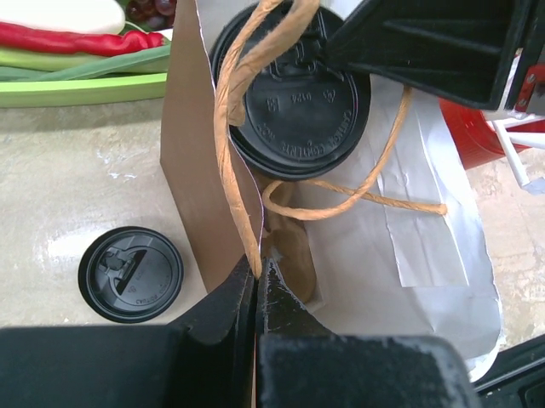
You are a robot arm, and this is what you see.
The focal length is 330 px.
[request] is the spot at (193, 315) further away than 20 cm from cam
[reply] no
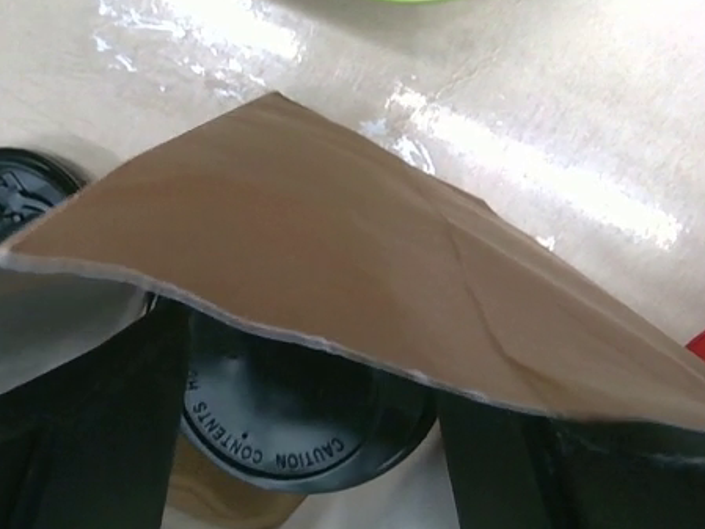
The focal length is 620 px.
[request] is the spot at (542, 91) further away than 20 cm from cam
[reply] yes
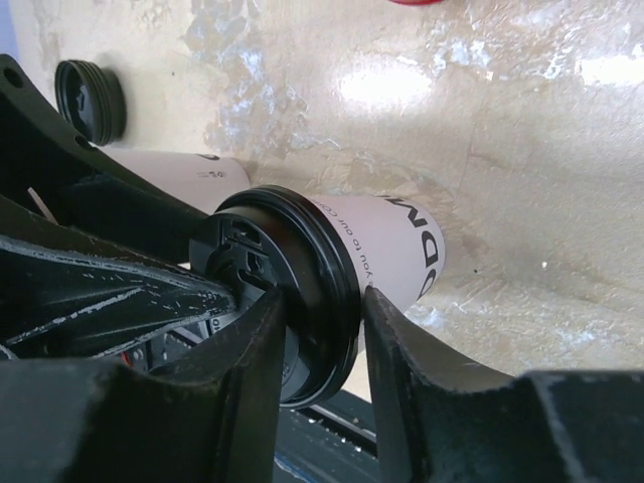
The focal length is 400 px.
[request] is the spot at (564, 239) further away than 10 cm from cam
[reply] yes
